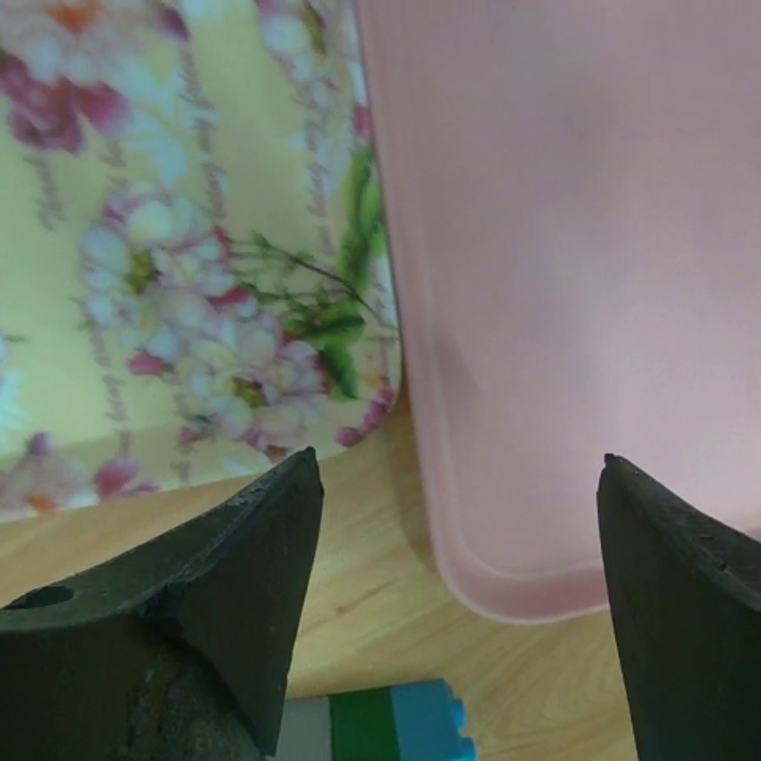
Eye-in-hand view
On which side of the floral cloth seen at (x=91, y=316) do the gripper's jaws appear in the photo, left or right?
Right.
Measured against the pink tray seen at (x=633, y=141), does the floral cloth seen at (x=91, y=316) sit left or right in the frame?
Left.
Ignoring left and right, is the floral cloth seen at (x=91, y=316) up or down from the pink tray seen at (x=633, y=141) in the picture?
Down.
